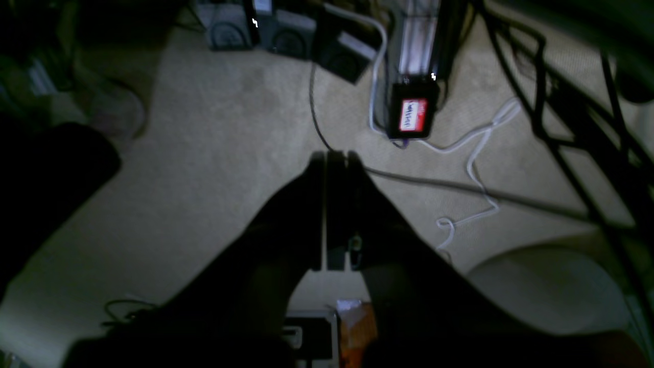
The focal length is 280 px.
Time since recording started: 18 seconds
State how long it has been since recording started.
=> 18 seconds
I want to know how far the red label at pixel 413,114 is from the camera. Roughly is fine. Write numbers in words.
=> Sixty-four centimetres.
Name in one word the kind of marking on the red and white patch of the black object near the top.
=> Lettering
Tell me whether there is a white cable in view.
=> Yes, there is.
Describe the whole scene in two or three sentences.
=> A dark gripper reaches up from the bottom of the frame over a dimly lit, greyish-beige surface. Several dark, boxy objects sit along the top, one of them with a red and white label, and thin black and white cables run across the surface. The edges of the view are cluttered with dark shapes, including an open black framework on the right.
